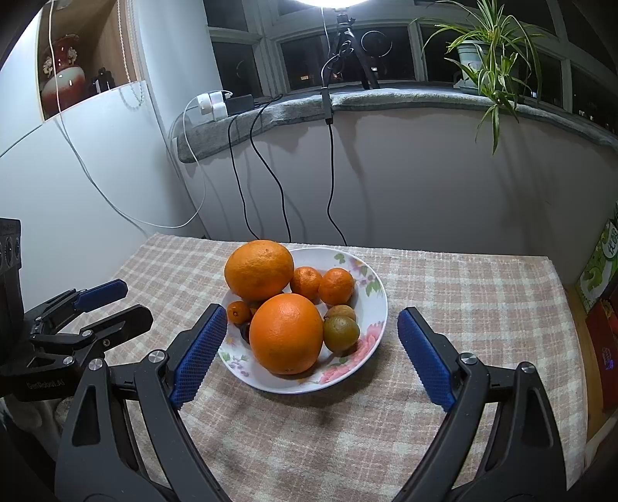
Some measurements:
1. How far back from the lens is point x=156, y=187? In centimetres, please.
52.2
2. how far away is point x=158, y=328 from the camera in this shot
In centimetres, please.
27.2
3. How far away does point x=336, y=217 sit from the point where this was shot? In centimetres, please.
52.9
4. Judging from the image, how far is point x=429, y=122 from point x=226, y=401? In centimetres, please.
48.7
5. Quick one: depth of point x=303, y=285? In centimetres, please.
25.1
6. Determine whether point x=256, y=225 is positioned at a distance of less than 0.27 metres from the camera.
Nope
